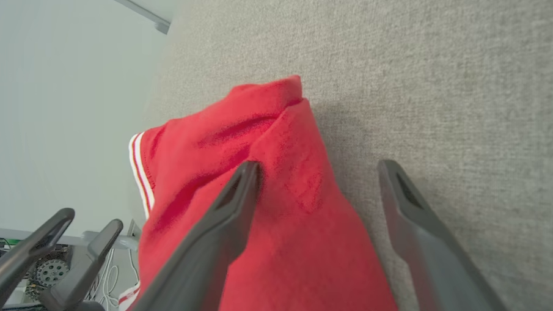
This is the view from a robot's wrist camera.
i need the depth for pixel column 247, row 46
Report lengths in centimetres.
20.4 cm
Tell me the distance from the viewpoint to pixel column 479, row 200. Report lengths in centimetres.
7.7 cm
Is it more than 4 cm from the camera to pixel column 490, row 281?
yes
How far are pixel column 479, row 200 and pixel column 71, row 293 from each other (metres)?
0.253 m
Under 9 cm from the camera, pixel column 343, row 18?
no
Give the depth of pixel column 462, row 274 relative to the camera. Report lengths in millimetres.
61 mm
